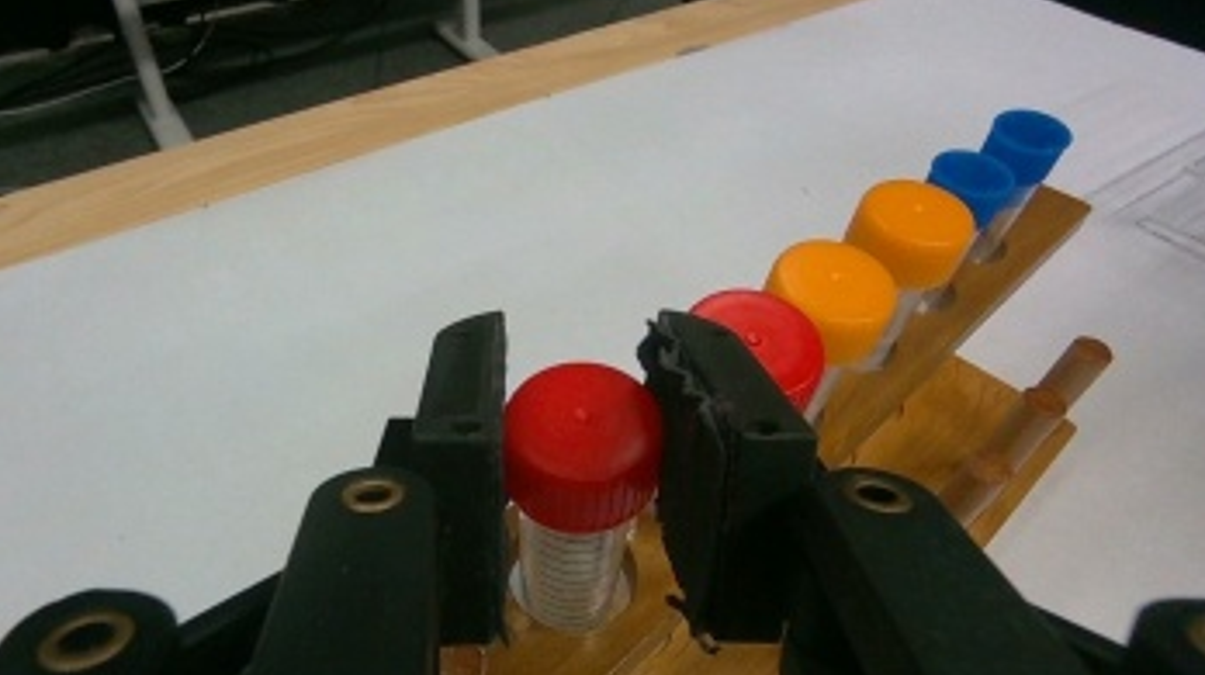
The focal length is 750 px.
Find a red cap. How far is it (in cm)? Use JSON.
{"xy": [583, 420], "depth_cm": 9.4}
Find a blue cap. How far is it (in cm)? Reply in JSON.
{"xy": [1030, 136], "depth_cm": 17.1}
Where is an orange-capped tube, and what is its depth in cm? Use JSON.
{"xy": [908, 226], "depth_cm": 13.9}
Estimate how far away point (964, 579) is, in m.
0.058
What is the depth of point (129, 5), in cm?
140.9
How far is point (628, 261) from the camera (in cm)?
32.9
